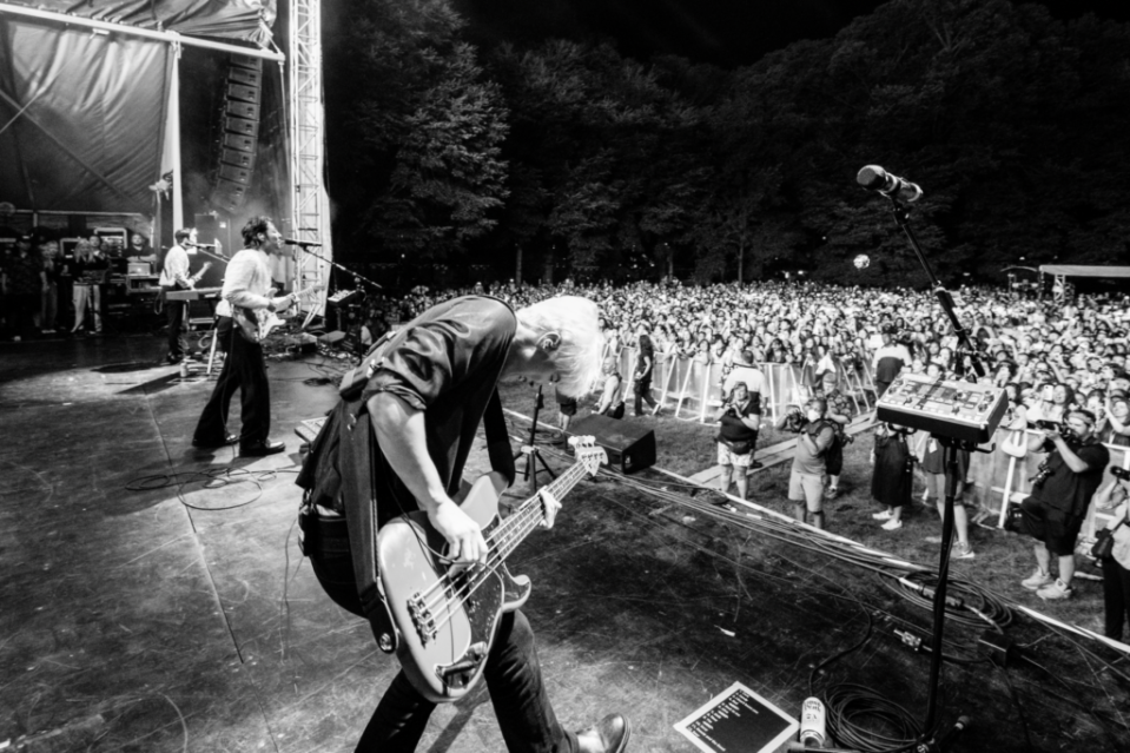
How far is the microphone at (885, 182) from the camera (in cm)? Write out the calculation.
Edges: (858, 170), (921, 197)
Physical size across the line of sight ≈ 23.7 cm
Apparent size = √((921 - 858)² + (197 - 170)²) = 69 px
Focal length ≈ 600 px
Distance from the camera = focal length · physical size / apparent size = 600 · 23.7 / 69 = 206.1 cm
